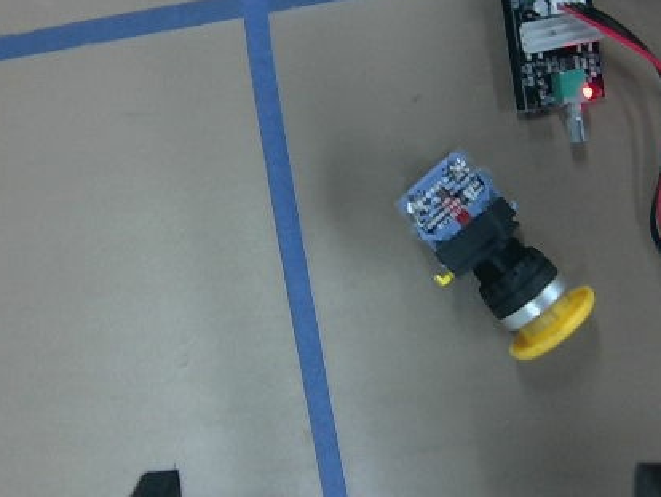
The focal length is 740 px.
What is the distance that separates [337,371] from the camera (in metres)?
0.309

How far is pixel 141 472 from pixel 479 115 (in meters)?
0.206

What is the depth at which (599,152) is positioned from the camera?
0.291 metres

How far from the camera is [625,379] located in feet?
0.985

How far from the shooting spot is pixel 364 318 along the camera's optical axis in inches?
12.04

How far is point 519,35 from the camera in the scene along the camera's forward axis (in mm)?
280

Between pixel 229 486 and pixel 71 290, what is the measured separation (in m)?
0.106

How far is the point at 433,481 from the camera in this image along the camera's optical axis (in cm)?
31.1

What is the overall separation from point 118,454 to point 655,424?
0.733 ft

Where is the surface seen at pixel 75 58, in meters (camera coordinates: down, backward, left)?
(-0.078, -0.304, 0.105)

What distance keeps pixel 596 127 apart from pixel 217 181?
154 mm

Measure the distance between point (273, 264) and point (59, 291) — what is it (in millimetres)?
92

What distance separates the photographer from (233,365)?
0.313 meters

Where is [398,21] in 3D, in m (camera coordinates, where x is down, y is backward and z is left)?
(-0.091, -0.292, -0.027)

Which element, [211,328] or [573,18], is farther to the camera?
[211,328]

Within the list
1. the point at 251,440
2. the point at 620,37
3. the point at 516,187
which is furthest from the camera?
the point at 251,440

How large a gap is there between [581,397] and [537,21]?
15.1cm

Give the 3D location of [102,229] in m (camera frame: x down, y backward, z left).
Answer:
(-0.008, -0.311, 0.095)

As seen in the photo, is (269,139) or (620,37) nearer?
(620,37)

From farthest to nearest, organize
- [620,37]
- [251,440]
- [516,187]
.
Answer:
[251,440] → [516,187] → [620,37]

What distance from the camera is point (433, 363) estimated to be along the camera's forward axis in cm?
30.6

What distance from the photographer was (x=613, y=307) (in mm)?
297
